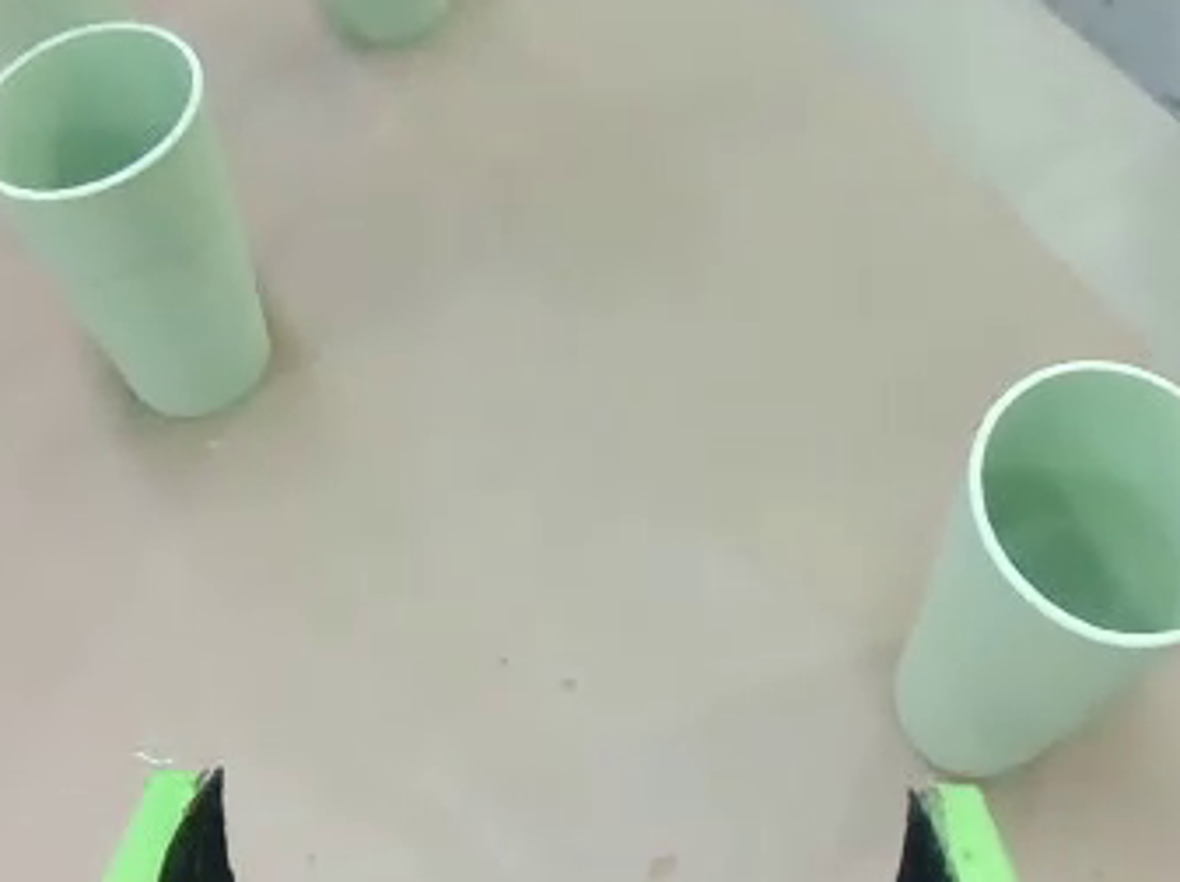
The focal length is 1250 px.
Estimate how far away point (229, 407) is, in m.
0.54
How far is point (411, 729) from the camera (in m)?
0.46
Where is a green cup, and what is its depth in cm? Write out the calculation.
Pixel: (166, 309)
Endpoints: (30, 250), (233, 196)
Span in the image = √((233 − 30)² + (250 − 196)²) = 210 px
Real span ≈ 7.8 cm
Depth = focal length × real span ÷ span in the image = 1250 × 7.8 ÷ 210 = 46.4 cm
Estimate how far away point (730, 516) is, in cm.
49.6
